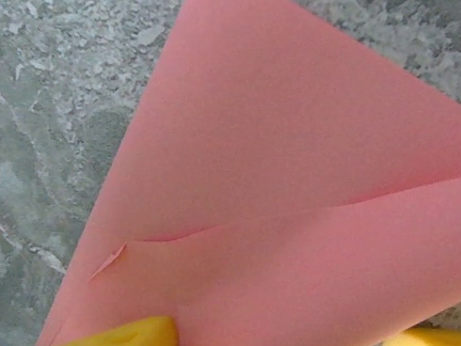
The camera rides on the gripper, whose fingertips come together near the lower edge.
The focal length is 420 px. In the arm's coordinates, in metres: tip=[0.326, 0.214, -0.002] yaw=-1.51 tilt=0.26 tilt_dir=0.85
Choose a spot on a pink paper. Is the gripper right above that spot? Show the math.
Pink paper: pixel (299, 198)
Spot straight below the gripper: (295, 334)
Gap right in the picture ~ 0.003 m
Gap up in the picture ~ 0.034 m
Picture right, in the arm's axes = (cos(yaw), sin(yaw)) = (cos(-1.51), sin(-1.51)) = (0.061, -0.998)
Picture up, in the arm's axes = (-sin(yaw), cos(yaw)) = (0.998, 0.061)
Move = gap right * picture right + gap up * picture up = 0.003 * (0.061, -0.998) + 0.034 * (0.998, 0.061) = (0.034, -0.001) m
New position = tip + move = (0.326, 0.214) + (0.034, -0.001) = (0.360, 0.213) m
Length of the move = sqrt(0.034**2 + (-0.001)**2) = 0.034 m
Lined up (within 0.02 m)? 0.034 >= 0.02, so no
